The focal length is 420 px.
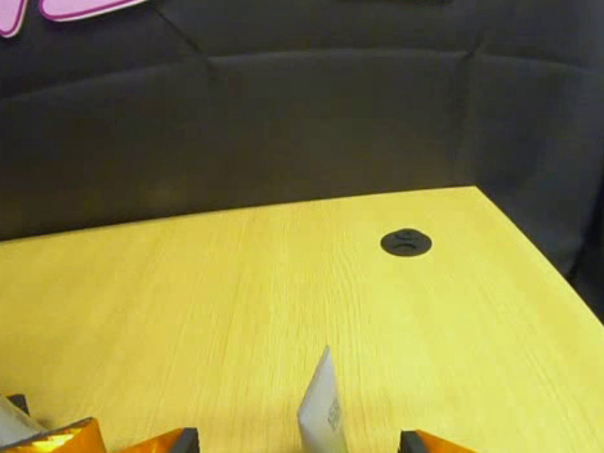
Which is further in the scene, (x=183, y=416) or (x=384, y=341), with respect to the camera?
(x=384, y=341)

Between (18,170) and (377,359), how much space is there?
0.516m

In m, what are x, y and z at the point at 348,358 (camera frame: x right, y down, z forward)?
(0.036, 0.113, 0.296)

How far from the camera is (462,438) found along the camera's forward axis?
214 mm

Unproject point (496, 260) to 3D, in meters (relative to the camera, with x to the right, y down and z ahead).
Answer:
(0.202, 0.036, 0.393)

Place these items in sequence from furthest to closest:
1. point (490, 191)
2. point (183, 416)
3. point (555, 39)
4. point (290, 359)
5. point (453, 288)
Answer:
point (490, 191) → point (555, 39) → point (453, 288) → point (290, 359) → point (183, 416)

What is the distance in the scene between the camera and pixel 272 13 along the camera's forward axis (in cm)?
38.3

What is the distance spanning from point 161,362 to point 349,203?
328 millimetres

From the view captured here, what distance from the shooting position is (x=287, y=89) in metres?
0.442

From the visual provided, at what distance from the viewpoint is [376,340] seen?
1.020 feet

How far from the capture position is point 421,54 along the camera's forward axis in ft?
1.395

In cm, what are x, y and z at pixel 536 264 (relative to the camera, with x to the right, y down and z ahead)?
(24.3, 3.9, 37.8)

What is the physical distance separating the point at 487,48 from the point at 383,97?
6.03 inches

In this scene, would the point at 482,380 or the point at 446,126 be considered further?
the point at 446,126

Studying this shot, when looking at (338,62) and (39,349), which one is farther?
(338,62)

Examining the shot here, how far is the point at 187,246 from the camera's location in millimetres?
481

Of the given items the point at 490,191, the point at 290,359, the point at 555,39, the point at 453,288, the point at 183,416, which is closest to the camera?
the point at 183,416

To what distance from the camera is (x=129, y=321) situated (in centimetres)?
36.2

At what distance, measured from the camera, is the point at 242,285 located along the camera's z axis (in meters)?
0.400

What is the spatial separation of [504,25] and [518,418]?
18.62 inches

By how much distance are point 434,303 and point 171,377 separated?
9.17 inches

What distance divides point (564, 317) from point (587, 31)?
1.445ft

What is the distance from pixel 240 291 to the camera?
0.391 m
